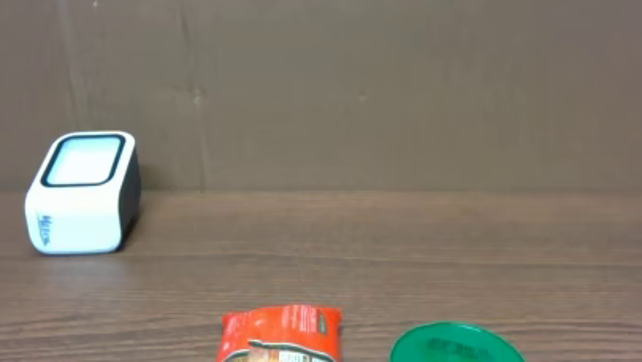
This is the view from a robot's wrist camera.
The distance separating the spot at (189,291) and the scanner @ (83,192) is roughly 15.0 centimetres.
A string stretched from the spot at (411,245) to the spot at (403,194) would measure 12.1 centimetres.
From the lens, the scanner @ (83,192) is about 49.1 centimetres away.
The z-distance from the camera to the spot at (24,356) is 36.9 centimetres.
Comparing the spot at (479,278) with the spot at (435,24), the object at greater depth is the spot at (435,24).
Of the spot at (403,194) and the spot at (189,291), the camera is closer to the spot at (189,291).
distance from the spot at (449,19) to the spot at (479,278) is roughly 27.8 centimetres
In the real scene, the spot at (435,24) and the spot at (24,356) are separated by 48.8 centimetres, point to point.
